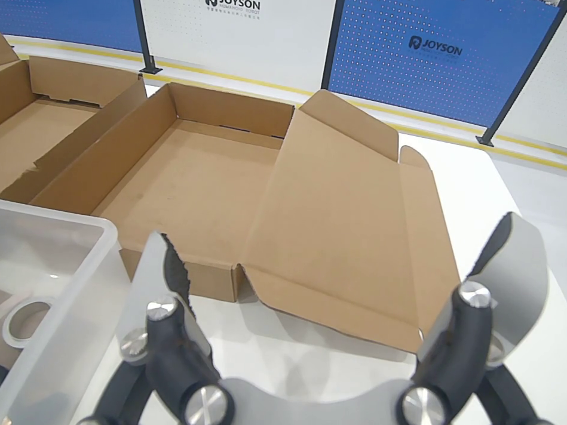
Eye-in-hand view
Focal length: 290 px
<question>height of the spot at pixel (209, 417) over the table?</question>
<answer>Approximately 8.6 inches.</answer>
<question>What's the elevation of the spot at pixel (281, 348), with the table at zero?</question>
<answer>Approximately 0.0 inches.</answer>
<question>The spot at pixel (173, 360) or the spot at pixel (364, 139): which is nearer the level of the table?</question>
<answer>The spot at pixel (364, 139).</answer>
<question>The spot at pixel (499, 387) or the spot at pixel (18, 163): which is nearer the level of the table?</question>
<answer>The spot at pixel (18, 163).</answer>
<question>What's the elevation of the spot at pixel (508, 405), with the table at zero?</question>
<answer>Approximately 8.4 inches.</answer>
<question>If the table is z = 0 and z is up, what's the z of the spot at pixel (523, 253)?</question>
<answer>Approximately 9.0 inches.</answer>
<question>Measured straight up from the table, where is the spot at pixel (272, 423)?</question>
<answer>Approximately 8.6 inches.</answer>
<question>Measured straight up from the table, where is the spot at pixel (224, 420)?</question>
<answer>Approximately 8.6 inches.</answer>
